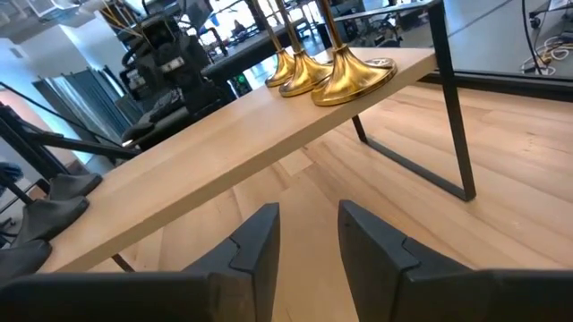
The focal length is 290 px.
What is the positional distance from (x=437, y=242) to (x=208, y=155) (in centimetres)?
21.0

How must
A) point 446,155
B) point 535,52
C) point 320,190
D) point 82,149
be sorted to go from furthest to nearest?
point 535,52, point 82,149, point 320,190, point 446,155

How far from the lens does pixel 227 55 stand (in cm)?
99.8

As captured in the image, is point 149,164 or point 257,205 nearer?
point 149,164

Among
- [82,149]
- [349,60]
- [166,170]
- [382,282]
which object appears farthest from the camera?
[82,149]

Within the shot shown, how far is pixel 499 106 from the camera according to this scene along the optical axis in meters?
0.365

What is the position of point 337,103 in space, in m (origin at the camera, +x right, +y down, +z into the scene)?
(0.038, -0.042, 0.206)

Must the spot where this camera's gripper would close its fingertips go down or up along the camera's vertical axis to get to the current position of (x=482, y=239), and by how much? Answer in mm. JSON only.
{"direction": "down", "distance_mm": 44}

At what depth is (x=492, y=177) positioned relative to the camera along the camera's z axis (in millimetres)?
278

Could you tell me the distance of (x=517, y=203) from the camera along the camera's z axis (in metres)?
0.244

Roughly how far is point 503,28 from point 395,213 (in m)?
3.330

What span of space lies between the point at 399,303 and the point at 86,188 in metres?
0.359

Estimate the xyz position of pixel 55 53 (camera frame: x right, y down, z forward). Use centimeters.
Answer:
(-368.1, -175.3, 460.1)

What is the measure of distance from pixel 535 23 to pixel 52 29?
6194mm

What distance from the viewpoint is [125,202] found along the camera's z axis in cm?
23.7

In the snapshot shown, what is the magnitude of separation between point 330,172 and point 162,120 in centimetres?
82.6

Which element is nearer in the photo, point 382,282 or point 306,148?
point 382,282

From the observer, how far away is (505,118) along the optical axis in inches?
13.45

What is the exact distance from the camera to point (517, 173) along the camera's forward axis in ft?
0.883

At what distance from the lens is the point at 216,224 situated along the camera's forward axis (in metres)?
0.432

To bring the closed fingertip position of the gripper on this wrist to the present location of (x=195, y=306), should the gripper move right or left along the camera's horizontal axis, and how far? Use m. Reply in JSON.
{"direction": "left", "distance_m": 0.021}

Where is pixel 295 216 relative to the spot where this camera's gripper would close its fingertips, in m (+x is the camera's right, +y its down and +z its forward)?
(0.003, 0.048, 0.253)

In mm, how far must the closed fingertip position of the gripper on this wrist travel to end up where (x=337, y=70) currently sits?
137

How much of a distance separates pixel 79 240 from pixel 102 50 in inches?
224.53

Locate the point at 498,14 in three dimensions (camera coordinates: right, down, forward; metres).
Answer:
(2.221, -1.540, 2.989)

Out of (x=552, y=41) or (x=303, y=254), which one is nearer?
(x=303, y=254)

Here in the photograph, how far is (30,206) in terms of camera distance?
25.6 cm
